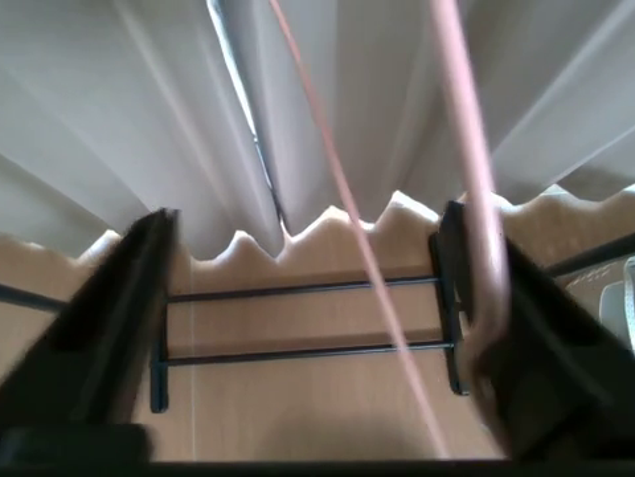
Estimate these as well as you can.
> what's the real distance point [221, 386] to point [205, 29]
About 89.4 centimetres.
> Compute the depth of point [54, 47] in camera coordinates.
Depth: 44.6 centimetres.
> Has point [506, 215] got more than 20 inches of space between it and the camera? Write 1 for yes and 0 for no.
1
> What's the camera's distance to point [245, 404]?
It's 108.3 centimetres away.
